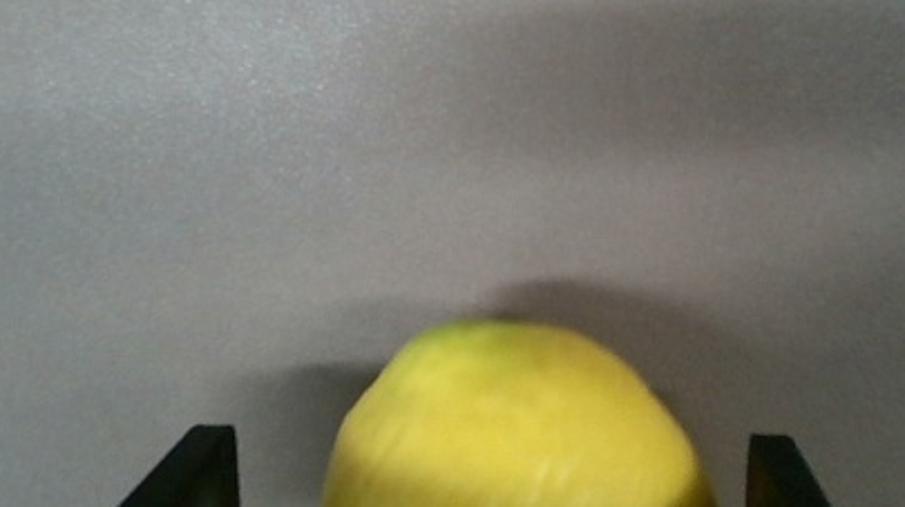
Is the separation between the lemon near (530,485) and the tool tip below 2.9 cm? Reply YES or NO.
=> NO
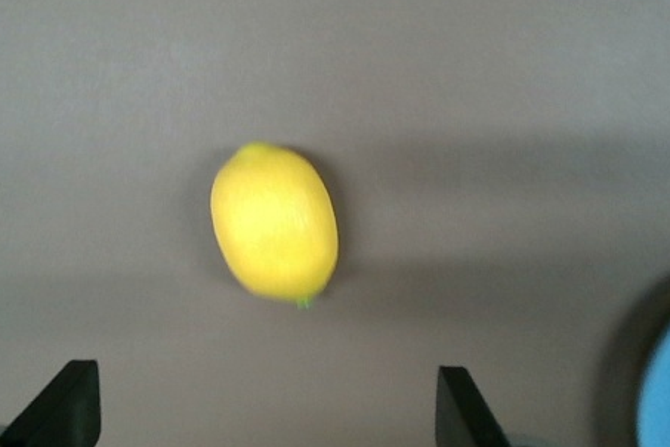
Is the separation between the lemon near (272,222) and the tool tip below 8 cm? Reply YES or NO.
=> NO
